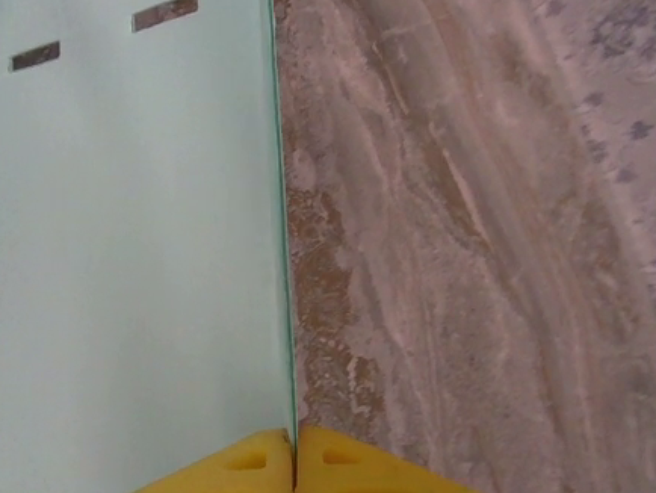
the spot at (537, 24) depth: 0.360 m
distance from camera to the spot at (430, 425): 0.260 m
the spot at (537, 24) distance from the spot at (82, 445): 0.341 m
closest between the spot at (433, 478) and the spot at (640, 229): the spot at (433, 478)
distance camera to the spot at (594, 185): 0.360 m
lens-to-spot at (37, 318) distance: 0.142 m
the spot at (82, 445) z distance from camera: 0.136 m
